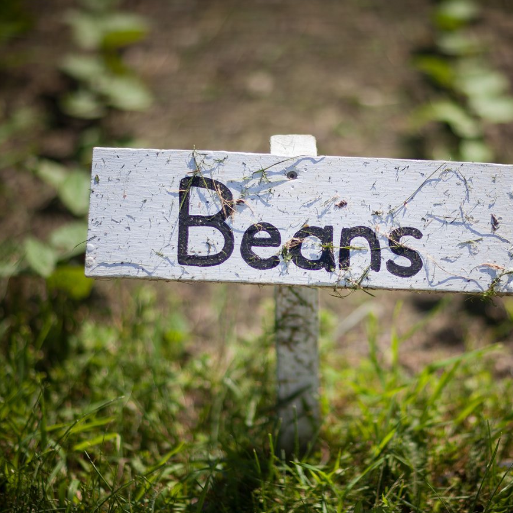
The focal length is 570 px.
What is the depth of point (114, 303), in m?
0.63
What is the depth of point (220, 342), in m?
0.60
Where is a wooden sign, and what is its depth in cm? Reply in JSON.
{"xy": [302, 222], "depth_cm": 39.5}
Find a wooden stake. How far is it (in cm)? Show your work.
Pixel: (297, 340)
Edge pixels: (293, 134), (297, 451)
Span in the image = sqrt((297 - 293)^2 + (451 - 134)^2) = 317 px
Actual span ≈ 26.0 cm
Depth = focal length * actual span / span in the image = 570 * 26.0 / 317 = 46.8 cm
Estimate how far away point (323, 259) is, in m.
0.39
